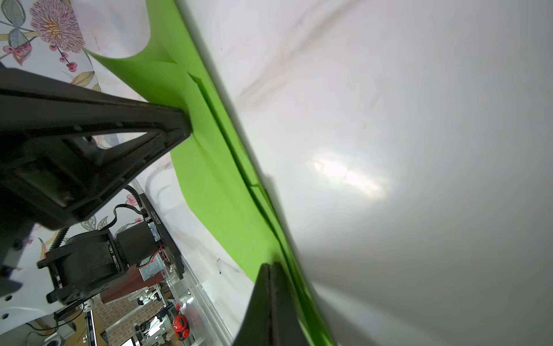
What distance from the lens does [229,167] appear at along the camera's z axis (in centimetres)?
9.4

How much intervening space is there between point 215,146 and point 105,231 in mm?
379

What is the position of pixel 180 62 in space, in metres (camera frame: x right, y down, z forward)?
(-0.043, -0.046, 0.094)

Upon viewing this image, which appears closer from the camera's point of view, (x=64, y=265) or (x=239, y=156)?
(x=239, y=156)

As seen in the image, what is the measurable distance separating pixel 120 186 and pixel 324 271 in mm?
119

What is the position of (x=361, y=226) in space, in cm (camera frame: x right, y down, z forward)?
(2.6, 1.7, 5.4)

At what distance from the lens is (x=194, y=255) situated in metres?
0.234

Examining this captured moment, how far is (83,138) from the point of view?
11.4 centimetres

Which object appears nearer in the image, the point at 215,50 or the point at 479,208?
the point at 479,208

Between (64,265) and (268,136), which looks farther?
(64,265)

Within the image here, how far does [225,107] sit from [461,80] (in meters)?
0.074

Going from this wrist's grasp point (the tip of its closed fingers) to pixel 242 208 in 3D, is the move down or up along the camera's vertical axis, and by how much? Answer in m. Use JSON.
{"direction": "up", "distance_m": 0.029}

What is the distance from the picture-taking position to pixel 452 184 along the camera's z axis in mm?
37

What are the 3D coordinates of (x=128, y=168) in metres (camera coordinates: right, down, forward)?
(-0.082, 0.003, 0.112)

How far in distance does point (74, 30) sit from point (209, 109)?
582 mm

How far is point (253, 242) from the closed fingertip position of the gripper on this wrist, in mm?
16

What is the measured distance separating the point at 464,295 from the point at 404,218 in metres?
0.018

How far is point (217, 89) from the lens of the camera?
0.085 m

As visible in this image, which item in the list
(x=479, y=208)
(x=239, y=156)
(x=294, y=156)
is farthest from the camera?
(x=239, y=156)

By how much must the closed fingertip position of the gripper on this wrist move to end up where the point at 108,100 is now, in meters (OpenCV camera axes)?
(-0.081, -0.081, 0.004)

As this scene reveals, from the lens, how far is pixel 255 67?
2.48 inches

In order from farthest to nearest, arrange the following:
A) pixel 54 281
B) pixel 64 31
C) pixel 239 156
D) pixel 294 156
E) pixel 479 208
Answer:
pixel 64 31 → pixel 54 281 → pixel 239 156 → pixel 294 156 → pixel 479 208

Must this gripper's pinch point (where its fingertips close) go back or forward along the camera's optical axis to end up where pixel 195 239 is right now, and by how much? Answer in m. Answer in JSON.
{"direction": "forward", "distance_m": 0.113}

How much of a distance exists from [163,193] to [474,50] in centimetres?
29.5

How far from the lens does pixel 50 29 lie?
0.402 metres

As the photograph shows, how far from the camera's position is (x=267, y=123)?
0.068 meters

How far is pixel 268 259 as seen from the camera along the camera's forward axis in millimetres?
96
